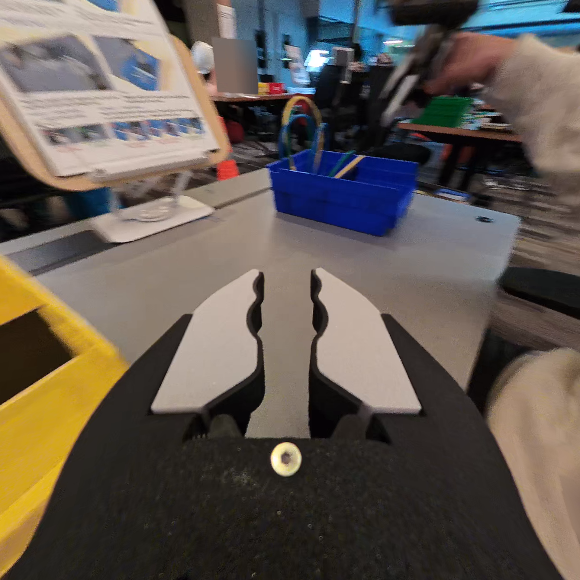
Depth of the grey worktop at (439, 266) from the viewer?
Approximately 420 mm.
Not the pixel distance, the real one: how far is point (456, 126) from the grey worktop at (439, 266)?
Approximately 1524 mm.
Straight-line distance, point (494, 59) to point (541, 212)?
Approximately 2721 mm.
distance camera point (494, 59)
Approximately 353 mm.
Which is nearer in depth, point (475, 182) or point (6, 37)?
Point (6, 37).
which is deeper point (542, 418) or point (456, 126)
Point (456, 126).
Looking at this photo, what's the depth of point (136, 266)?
Approximately 417 mm.
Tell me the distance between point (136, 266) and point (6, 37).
Approximately 334 mm.
